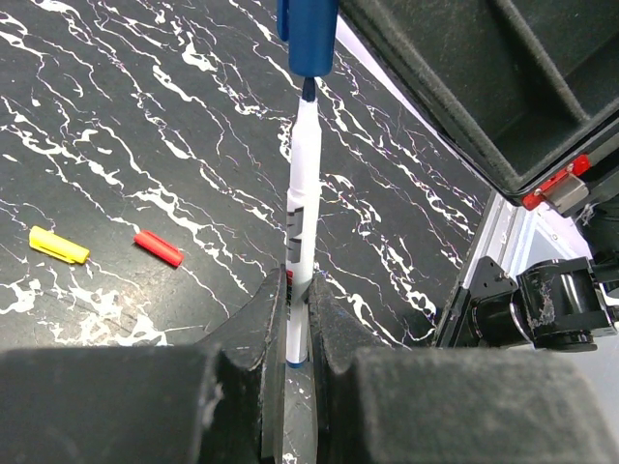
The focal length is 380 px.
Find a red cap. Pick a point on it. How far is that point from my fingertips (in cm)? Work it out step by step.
Where the fingertips would meet: at (298, 282), depth ≈ 14.9 cm
Red cap: at (158, 248), depth ≈ 31.5 cm
Ahead = object depth - fingertip depth = 31.5 - 14.9 = 16.6 cm
Right of the fingertips ≈ -11.8 cm
Down from the fingertips ≈ -0.7 cm
Distance = √(ahead² + right² + down²) = √(16.6² + (-11.8)² + (-0.7)²) = 20.4 cm
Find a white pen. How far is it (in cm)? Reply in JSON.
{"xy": [303, 184], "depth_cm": 10.9}
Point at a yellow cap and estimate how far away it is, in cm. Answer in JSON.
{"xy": [58, 246], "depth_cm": 28.0}
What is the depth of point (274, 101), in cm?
46.0
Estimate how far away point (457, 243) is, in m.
0.515
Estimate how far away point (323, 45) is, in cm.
8.6
